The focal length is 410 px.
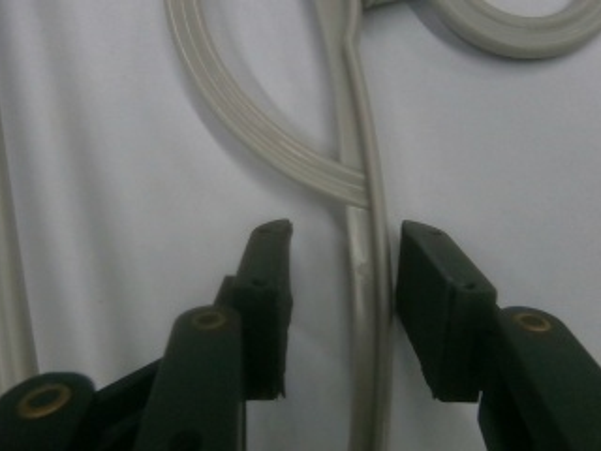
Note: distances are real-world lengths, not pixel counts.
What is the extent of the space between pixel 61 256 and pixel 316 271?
0.233 feet

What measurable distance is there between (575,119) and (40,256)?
0.156 m

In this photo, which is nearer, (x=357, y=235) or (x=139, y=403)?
(x=139, y=403)

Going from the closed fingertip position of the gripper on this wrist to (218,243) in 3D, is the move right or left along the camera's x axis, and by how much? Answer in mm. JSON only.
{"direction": "left", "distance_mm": 33}

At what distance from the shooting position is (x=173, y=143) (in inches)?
4.63

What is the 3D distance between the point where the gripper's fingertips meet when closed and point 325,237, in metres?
0.005

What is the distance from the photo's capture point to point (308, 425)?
10.4 centimetres

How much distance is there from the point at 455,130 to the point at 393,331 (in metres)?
0.059

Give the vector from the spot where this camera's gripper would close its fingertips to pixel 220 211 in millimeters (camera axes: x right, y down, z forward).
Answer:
(-33, -10, 2)

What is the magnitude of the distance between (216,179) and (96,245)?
0.125ft

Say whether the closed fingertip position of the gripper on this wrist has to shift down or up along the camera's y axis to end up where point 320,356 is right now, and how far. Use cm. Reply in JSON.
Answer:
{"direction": "down", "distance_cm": 2.8}

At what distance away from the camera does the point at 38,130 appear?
0.120 meters

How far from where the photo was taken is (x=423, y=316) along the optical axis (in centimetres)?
7.7

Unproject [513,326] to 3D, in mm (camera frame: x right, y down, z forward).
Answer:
(34, 16, 63)

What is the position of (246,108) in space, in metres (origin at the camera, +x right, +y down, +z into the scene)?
(-0.015, -0.032, 0.113)

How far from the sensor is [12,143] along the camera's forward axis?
0.393 ft

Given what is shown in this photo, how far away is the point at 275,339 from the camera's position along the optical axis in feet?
0.232

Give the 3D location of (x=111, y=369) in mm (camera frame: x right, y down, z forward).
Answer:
(-50, 38, 109)

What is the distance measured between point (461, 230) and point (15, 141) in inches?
5.11

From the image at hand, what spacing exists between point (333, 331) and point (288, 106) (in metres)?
0.064

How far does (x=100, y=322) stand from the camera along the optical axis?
111 mm

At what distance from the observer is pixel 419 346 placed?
0.259ft

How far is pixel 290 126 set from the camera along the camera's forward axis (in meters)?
0.117
